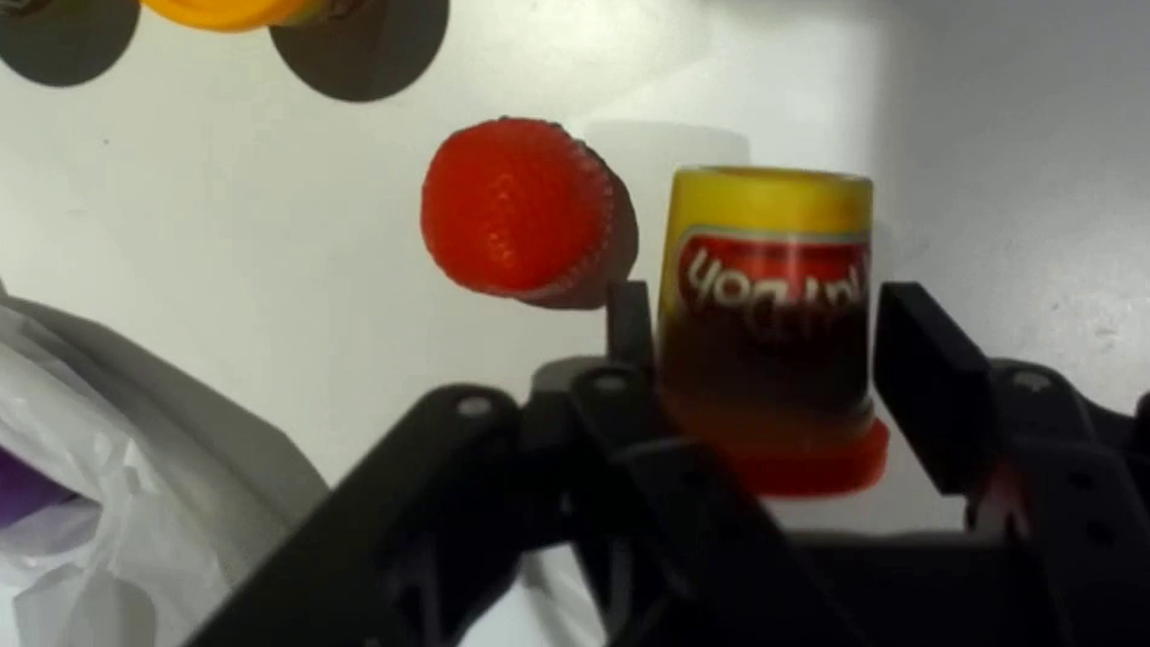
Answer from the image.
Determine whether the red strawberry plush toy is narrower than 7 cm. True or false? true
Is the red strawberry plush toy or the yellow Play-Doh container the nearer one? yellow Play-Doh container
